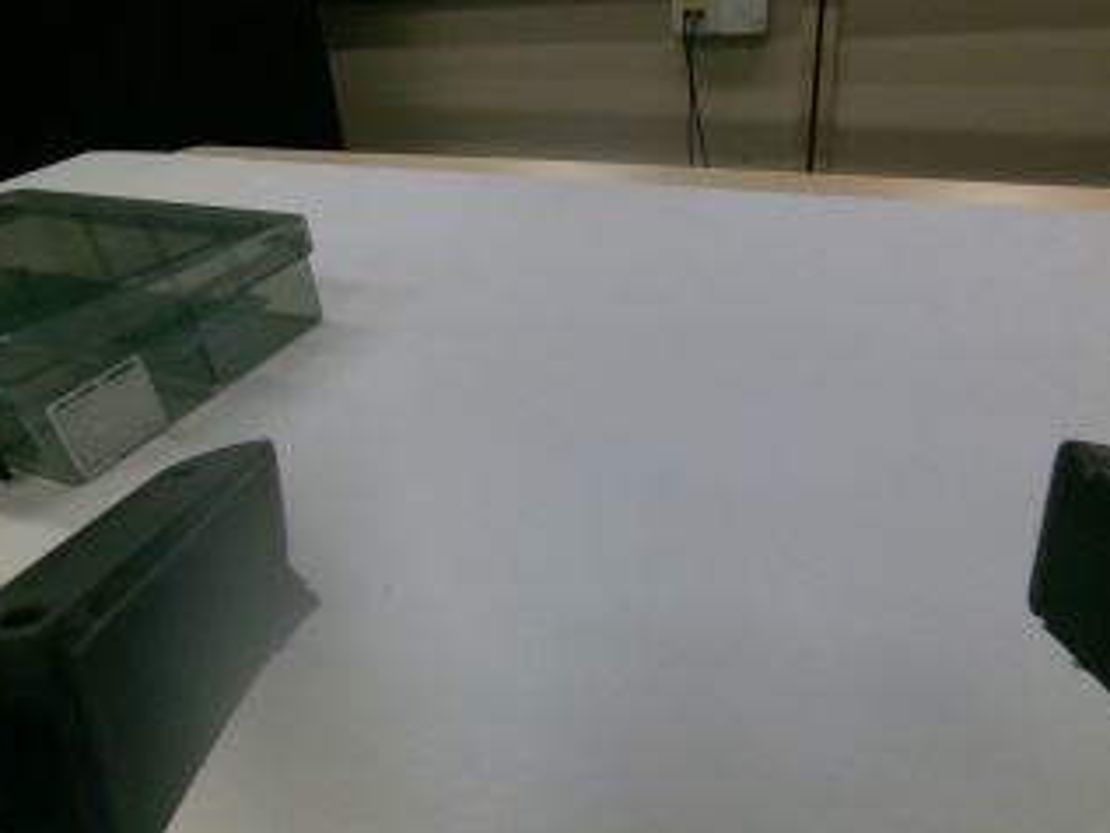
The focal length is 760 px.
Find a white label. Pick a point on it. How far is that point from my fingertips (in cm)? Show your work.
Where the fingertips would meet: at (647, 459), depth ≈ 11.2 cm
White label: at (106, 418), depth ≈ 25.0 cm
Forward = object depth - fingertip depth = 25.0 - 11.2 = 13.8 cm
Right of the fingertips ≈ -16.8 cm
Down from the fingertips ≈ -0.6 cm
Straight-line distance = sqrt(forward^2 + right^2 + down^2) = sqrt(13.8^2 + (-16.8)^2 + (-0.6)^2) = 21.7 cm
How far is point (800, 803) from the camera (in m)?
0.147
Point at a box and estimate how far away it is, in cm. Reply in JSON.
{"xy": [138, 316], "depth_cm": 26.0}
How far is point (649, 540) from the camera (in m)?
0.209
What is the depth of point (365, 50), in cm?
166.6
